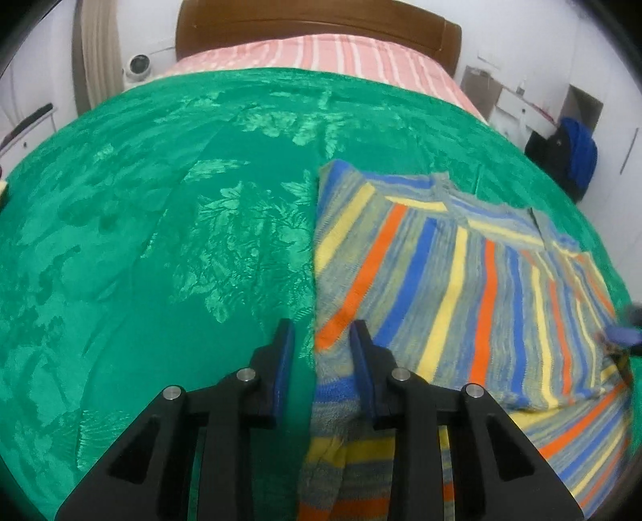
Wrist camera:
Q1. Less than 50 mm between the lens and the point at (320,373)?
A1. No.

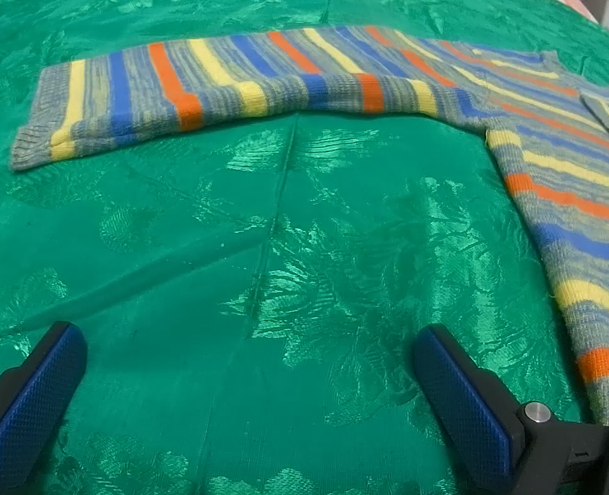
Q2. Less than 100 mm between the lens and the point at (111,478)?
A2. Yes.

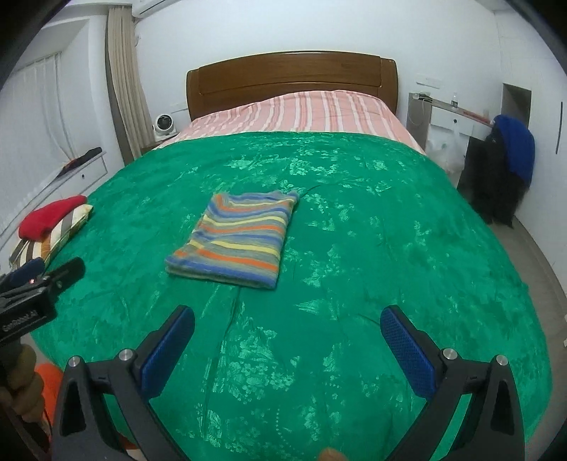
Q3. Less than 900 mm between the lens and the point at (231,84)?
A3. No.

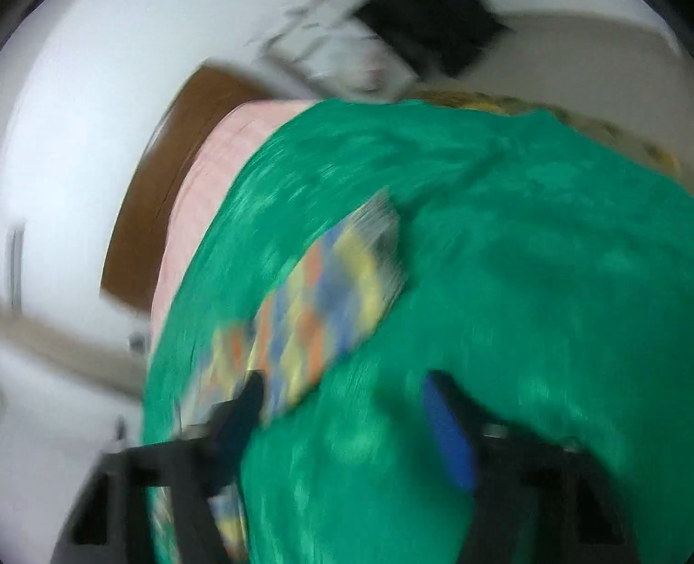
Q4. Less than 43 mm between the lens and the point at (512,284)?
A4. No.

